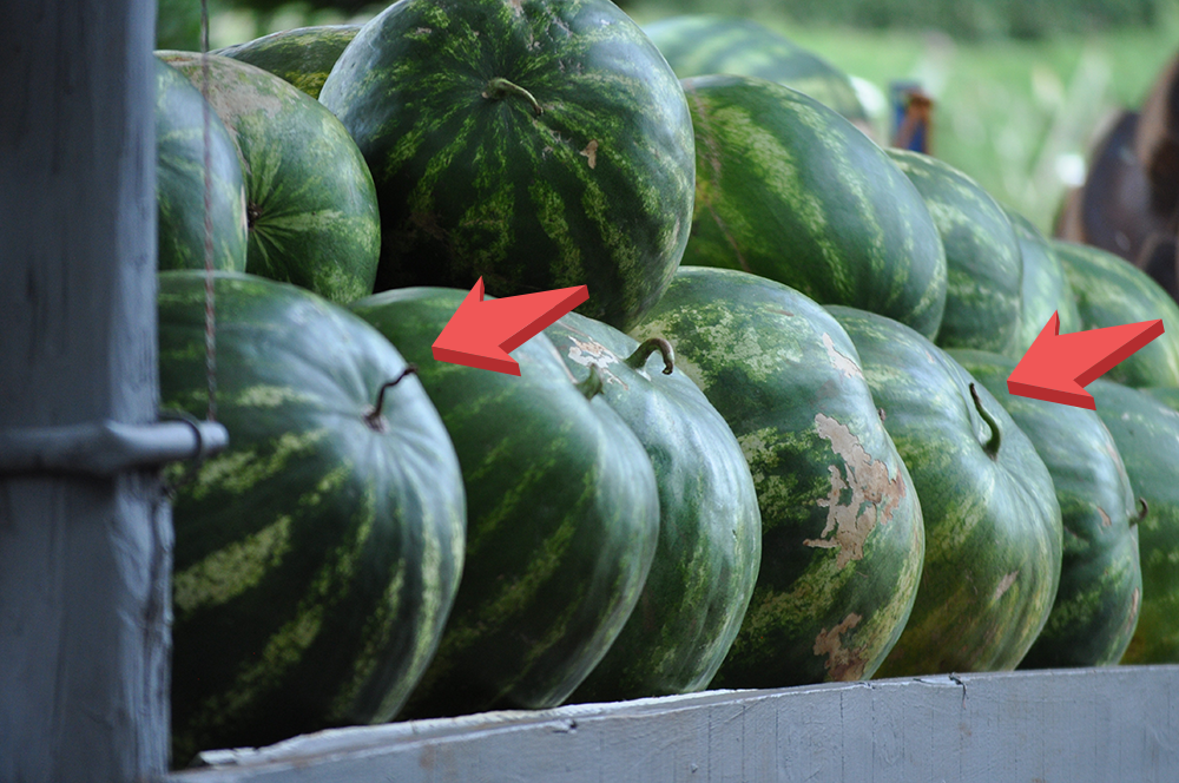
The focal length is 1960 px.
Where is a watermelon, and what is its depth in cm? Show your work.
Position in the image: (301, 519)
Opposite edges: (290, 285), (308, 731)
Size in the image = √((308 − 290)² + (731 − 285)²) = 446 px
True size ≈ 26.0 cm
Depth = focal length × true size ÷ size in the image = 1960 × 26.0 ÷ 446 = 114.3 cm
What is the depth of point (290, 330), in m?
1.174
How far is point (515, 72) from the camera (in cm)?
160.3
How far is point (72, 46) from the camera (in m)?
1.039
